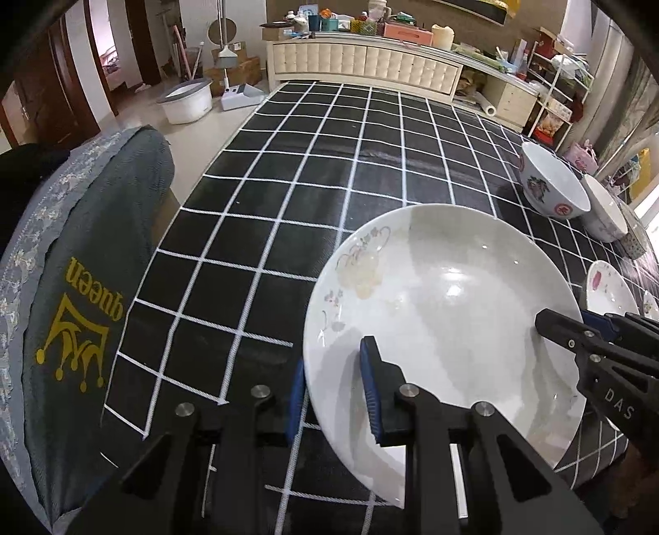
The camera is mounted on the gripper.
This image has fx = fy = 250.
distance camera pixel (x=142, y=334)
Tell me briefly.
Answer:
Depth: 14.3 cm.
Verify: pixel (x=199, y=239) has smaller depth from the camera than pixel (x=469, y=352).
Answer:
No.
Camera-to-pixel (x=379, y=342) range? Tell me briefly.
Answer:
I'd estimate 13.3 cm.
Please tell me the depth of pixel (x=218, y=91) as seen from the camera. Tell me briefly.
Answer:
Depth: 112.8 cm.
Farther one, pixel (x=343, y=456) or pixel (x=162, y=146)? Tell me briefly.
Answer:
Pixel (x=162, y=146) is deeper.
